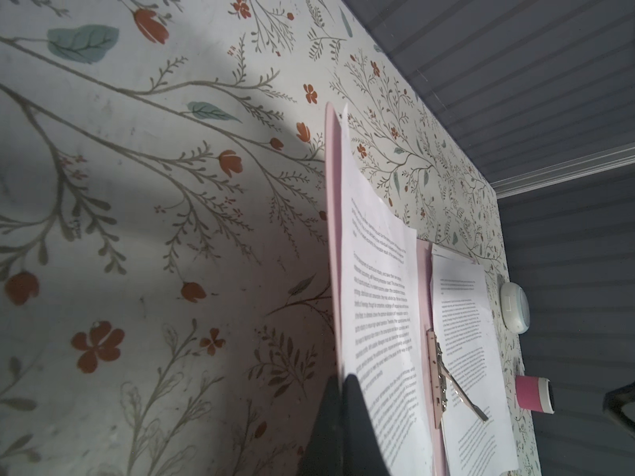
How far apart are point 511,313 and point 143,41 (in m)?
0.688

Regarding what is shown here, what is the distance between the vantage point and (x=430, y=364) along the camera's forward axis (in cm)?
27.6

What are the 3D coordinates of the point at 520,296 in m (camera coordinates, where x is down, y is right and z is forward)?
(0.120, 0.445, 0.545)

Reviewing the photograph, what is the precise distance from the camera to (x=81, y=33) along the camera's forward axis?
131mm

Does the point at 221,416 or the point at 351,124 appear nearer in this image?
the point at 221,416

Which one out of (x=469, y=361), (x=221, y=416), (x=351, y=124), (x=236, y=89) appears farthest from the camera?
(x=469, y=361)

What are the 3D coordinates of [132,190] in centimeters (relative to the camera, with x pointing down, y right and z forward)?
(-2.1, -8.5, 13.3)

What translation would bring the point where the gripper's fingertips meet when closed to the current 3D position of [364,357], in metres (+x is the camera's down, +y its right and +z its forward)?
(0.008, 0.017, 0.046)

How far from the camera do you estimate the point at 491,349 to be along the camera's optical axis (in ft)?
1.435

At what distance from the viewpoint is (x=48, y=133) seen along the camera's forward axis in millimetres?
117

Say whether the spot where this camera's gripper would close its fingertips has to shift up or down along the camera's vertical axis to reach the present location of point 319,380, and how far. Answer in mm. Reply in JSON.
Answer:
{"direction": "down", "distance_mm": 42}

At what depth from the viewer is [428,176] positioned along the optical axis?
390mm

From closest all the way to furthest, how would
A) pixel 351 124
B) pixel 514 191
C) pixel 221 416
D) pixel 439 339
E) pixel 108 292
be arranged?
pixel 108 292 < pixel 221 416 < pixel 351 124 < pixel 439 339 < pixel 514 191

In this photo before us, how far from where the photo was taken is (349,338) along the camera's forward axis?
0.362 ft

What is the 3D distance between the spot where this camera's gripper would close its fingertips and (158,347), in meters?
0.087

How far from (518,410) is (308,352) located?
24.16 inches

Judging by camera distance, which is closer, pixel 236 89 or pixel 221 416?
pixel 221 416

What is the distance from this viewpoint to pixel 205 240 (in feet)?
0.497

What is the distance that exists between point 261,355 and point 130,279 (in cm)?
7.7

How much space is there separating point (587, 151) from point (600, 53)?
0.332 metres

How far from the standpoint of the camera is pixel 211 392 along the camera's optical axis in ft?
0.459

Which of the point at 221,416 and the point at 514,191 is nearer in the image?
the point at 221,416

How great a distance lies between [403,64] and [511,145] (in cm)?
37.3

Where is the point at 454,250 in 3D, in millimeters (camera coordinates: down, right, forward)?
(19, 222, 412)

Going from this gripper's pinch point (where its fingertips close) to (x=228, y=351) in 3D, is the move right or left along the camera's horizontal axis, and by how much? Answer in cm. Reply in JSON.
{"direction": "left", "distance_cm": 5.5}

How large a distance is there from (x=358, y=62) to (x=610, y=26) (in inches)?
14.89

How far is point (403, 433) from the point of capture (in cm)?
20.1
